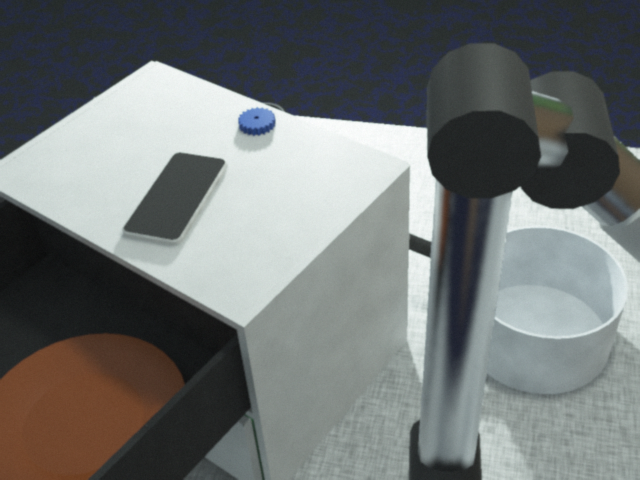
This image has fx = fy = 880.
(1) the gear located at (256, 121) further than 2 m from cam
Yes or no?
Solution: no
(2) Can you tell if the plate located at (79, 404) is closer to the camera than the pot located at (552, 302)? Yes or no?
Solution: yes
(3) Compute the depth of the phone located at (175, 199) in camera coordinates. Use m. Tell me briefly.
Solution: Maybe 0.968 m.
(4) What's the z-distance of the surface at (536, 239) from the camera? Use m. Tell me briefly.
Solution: 1.211 m or so.
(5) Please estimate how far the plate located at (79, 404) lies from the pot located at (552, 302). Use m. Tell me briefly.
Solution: Close to 0.664 m.
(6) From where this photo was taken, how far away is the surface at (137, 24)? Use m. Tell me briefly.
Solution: Depth: 3.296 m.
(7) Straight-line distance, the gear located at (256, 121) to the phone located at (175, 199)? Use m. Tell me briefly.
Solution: Around 0.159 m.
